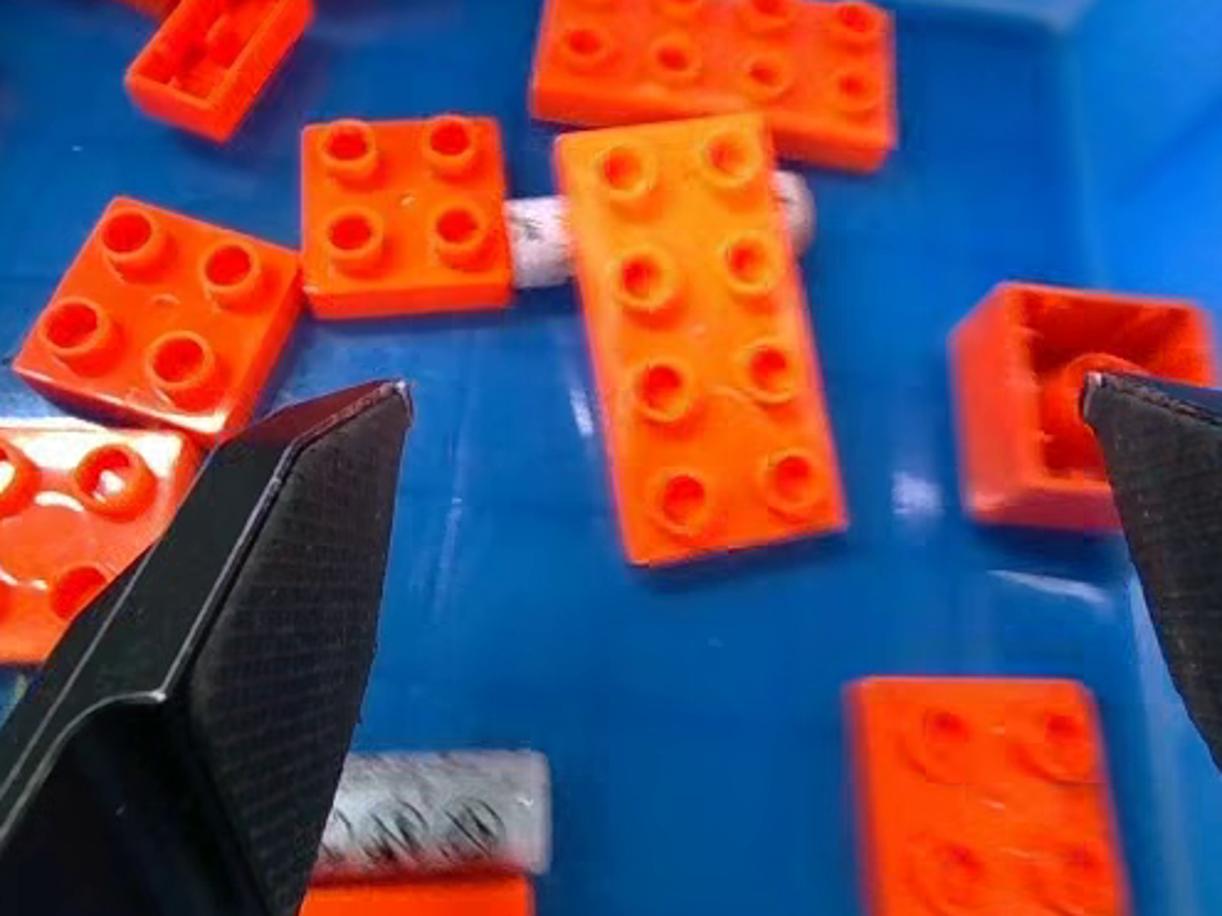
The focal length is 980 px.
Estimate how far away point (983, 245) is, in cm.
17.8
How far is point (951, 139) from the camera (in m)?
0.19
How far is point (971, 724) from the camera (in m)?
0.13
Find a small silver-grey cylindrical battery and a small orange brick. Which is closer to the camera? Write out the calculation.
Small silver-grey cylindrical battery: pixel (415, 811), depth ≈ 12.1 cm
Small orange brick: pixel (403, 198), depth ≈ 16.0 cm
Depths: 12.1 < 16.0
Closer to the camera: small silver-grey cylindrical battery
